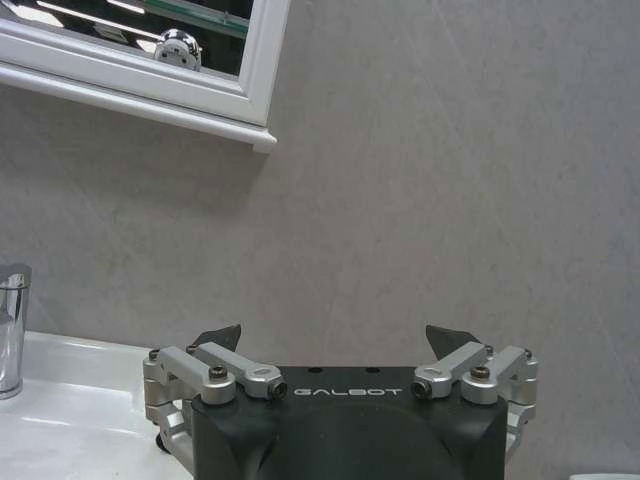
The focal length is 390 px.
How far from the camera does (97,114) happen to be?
59.3 centimetres

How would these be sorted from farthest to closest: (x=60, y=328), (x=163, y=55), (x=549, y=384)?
(x=549, y=384) → (x=60, y=328) → (x=163, y=55)

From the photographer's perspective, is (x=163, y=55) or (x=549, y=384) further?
(x=549, y=384)

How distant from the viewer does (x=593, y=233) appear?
0.76m

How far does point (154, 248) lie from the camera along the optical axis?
63.5 cm

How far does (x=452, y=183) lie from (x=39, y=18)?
2.188 feet

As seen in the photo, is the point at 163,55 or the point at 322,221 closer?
the point at 163,55

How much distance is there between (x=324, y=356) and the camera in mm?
713

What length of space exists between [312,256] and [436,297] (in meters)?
0.25

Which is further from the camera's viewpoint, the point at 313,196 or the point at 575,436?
the point at 575,436

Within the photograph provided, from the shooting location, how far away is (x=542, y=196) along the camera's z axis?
0.73 meters

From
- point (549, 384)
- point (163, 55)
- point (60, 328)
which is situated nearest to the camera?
point (163, 55)

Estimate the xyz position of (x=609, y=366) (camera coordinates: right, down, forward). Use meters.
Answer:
(0.621, 0.260, 0.797)

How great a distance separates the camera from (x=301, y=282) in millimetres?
687

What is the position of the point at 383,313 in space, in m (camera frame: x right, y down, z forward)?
(0.130, 0.131, 0.714)

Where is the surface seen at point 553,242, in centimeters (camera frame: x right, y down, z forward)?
(46.8, 0.0, 74.4)

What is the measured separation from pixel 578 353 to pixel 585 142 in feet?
1.39

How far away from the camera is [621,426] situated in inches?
32.24

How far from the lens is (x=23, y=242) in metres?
0.60

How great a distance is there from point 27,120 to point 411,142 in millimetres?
610

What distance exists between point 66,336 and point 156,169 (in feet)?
1.02

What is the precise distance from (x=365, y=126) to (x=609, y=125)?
486 millimetres

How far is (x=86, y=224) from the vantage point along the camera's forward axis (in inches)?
24.04
